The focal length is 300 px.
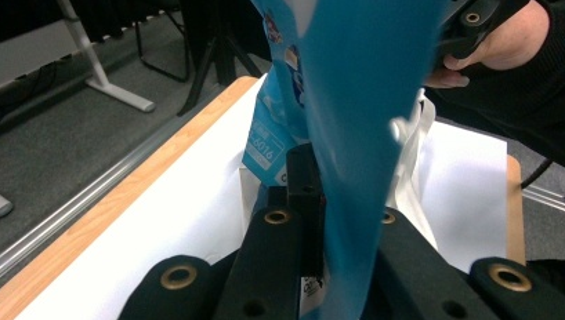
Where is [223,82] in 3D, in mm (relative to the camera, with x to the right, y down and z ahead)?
(-337, -444, 1708)

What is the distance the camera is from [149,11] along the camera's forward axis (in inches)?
90.18

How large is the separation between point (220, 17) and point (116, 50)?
99.4 centimetres

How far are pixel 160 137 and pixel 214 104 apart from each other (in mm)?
909

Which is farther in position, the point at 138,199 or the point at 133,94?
the point at 133,94

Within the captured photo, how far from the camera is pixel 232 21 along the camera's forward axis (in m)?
1.538

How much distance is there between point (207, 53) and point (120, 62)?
744 millimetres

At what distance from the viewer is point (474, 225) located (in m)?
0.426

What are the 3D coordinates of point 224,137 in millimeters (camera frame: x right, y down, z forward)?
(-105, -42, 547)

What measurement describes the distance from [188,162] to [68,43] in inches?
57.00

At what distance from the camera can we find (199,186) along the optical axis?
0.469 meters

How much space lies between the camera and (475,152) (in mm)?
525

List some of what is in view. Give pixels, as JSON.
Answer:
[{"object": "blue film", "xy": [358, 133]}]

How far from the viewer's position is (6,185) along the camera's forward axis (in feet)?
4.085

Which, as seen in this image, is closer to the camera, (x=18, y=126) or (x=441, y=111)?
(x=441, y=111)

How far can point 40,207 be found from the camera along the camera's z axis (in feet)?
3.863

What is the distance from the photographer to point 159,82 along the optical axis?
1.758 m

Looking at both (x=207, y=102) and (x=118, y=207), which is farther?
(x=207, y=102)
